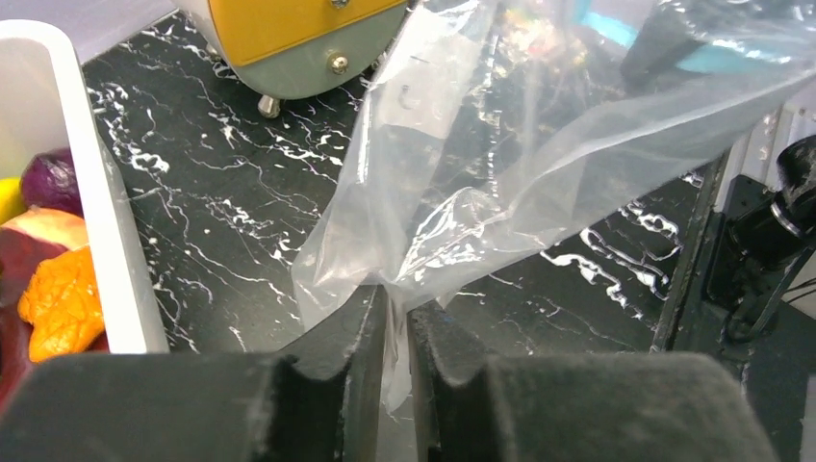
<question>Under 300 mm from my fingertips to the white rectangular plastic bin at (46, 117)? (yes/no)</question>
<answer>no</answer>
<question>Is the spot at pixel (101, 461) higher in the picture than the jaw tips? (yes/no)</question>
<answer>no</answer>
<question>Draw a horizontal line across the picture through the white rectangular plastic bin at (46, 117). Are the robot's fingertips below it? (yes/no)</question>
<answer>yes</answer>
